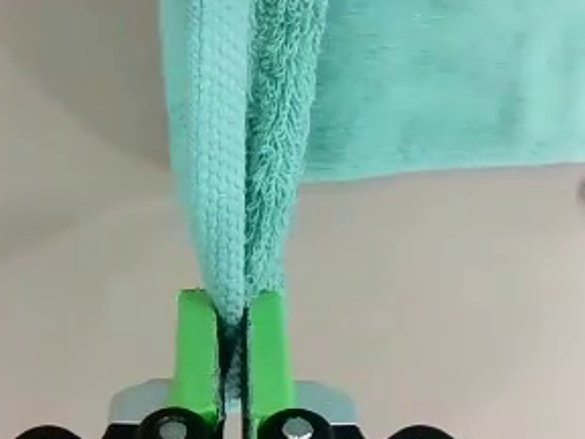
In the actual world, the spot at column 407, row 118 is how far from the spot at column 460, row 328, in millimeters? Somewhere around 111 millimeters.
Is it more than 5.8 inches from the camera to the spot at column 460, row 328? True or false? true
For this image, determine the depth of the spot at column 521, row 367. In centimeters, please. Roughly 35.4 centimeters from the viewpoint.
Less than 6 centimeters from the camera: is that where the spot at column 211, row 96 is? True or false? false
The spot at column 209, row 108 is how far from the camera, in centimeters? I'd say 12.4 centimeters.
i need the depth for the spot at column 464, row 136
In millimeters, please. 275 millimeters, roughly.
